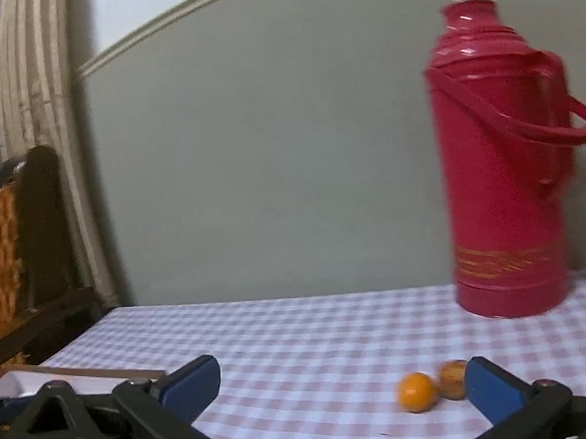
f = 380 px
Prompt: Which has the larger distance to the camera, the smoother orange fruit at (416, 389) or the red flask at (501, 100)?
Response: The red flask, by depth.

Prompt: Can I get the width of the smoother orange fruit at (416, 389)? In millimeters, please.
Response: Approximately 31 mm.

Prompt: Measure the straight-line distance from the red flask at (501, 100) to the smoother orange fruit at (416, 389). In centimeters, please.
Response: Just about 28.4 cm.

